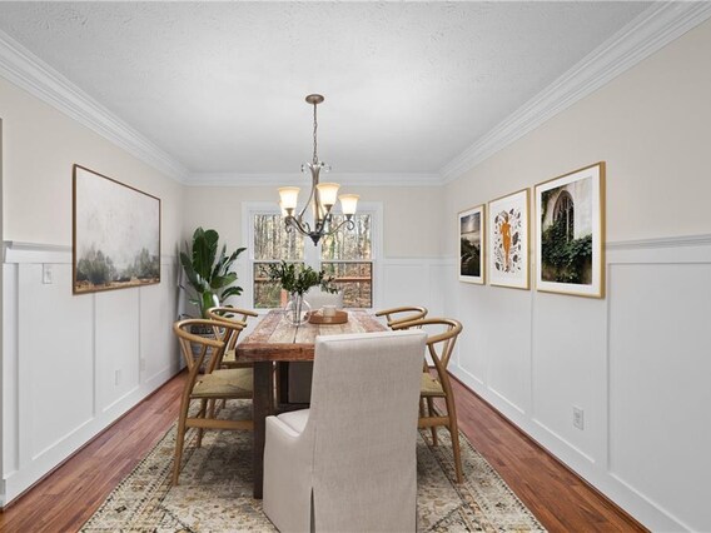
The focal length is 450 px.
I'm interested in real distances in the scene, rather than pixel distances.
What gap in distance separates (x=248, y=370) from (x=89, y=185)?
5.83 ft

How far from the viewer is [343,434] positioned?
74.7 inches

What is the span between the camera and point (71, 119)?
2983 mm

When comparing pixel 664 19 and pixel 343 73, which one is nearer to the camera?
pixel 664 19

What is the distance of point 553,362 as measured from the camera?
3.02 metres

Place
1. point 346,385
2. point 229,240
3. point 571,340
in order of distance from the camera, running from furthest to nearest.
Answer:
point 229,240, point 571,340, point 346,385

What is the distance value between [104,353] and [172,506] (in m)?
1.56

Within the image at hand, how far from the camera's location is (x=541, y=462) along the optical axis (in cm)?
293

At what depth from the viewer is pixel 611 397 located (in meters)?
2.47

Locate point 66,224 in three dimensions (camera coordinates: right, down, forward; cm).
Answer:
(-191, -28, 293)

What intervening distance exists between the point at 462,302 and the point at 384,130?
6.78 feet

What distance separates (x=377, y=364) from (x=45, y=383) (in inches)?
83.5

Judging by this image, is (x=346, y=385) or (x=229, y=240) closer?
(x=346, y=385)

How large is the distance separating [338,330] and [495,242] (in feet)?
6.01

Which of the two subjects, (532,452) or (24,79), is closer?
(24,79)

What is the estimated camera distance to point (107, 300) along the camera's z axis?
3.45 m

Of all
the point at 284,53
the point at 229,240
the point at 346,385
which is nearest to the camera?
the point at 346,385

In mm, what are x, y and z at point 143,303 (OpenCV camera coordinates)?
(-1996, 347, 4180)

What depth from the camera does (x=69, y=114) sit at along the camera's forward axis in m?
2.94

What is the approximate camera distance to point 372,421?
1935 mm

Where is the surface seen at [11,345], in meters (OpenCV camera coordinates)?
(-1.85, 0.43, 2.36)

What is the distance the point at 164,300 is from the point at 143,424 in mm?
1579

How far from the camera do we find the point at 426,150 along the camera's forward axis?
4.53 meters
